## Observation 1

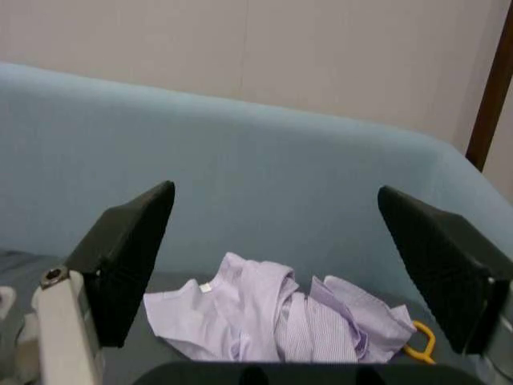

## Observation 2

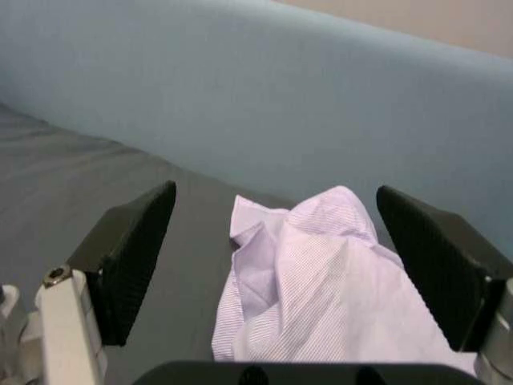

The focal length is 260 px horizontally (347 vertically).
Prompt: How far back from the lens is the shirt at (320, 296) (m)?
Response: 0.32 metres

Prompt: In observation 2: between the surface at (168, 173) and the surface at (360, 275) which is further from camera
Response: the surface at (168, 173)

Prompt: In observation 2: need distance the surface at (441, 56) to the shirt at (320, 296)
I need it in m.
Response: 0.55 metres

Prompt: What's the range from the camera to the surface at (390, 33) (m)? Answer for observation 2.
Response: 0.62 metres

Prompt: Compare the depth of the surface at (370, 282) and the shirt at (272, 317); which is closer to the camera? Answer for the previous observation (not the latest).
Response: the shirt at (272, 317)

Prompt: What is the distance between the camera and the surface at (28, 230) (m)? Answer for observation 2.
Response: 0.39 metres

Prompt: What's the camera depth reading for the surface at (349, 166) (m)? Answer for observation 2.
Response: 0.67 metres

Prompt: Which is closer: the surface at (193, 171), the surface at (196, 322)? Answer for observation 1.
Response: the surface at (196, 322)

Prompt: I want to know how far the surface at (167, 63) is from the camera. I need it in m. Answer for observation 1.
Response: 0.76 metres

